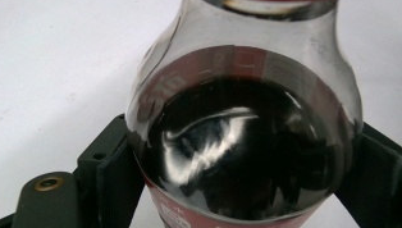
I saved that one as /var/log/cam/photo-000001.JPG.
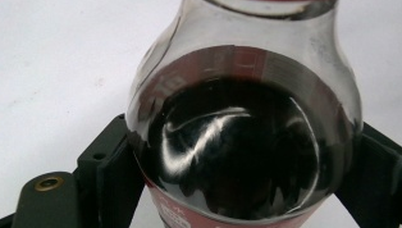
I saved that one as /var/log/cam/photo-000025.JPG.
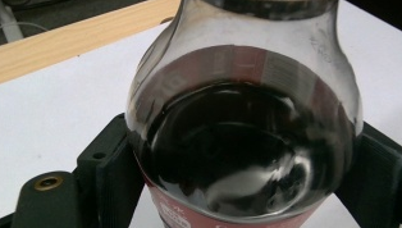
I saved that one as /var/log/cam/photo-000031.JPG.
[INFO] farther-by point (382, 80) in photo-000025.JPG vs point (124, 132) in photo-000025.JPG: 185 mm.
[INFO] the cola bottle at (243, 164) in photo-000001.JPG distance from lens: 66 mm.
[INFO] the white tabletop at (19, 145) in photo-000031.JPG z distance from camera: 245 mm.
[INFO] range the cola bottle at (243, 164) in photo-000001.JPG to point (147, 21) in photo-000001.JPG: 308 mm.
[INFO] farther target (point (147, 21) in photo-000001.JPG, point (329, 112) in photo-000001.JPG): Point (147, 21) in photo-000001.JPG.
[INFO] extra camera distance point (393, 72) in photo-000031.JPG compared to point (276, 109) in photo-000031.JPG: 263 mm.
